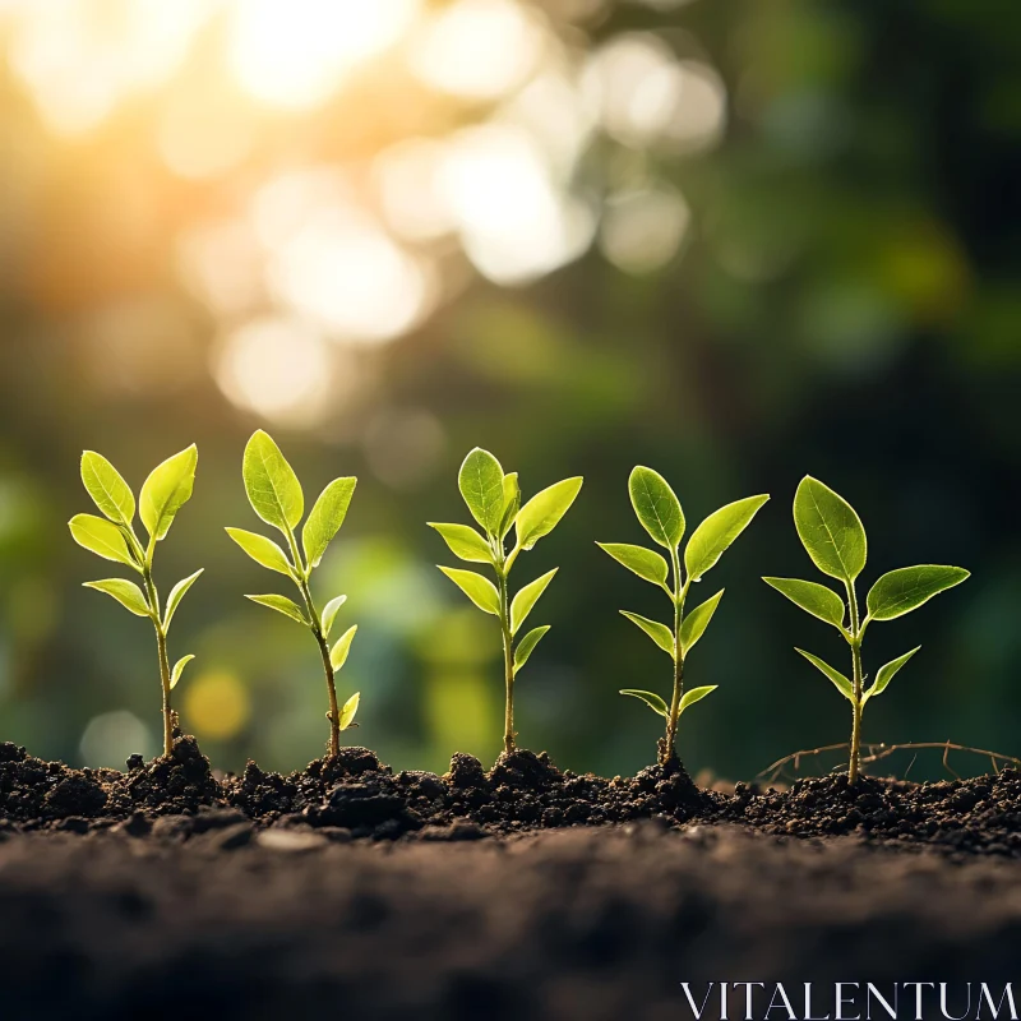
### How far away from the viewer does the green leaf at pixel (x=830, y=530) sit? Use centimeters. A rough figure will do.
The estimated depth of the green leaf at pixel (x=830, y=530) from the camera is 50 centimeters.

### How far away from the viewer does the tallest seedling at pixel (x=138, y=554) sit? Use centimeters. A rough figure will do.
The estimated depth of the tallest seedling at pixel (x=138, y=554) from the camera is 52 centimeters.

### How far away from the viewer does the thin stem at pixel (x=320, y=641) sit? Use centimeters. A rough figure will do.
The estimated depth of the thin stem at pixel (x=320, y=641) from the camera is 51 centimeters.

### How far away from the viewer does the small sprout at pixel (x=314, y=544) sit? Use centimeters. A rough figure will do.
The estimated depth of the small sprout at pixel (x=314, y=544) from the camera is 51 centimeters.

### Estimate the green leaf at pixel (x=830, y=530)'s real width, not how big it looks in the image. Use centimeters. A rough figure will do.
Measured across, the green leaf at pixel (x=830, y=530) comes to 2 centimeters.

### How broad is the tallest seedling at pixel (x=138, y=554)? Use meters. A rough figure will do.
The tallest seedling at pixel (x=138, y=554) is roughly 0.04 meters across.

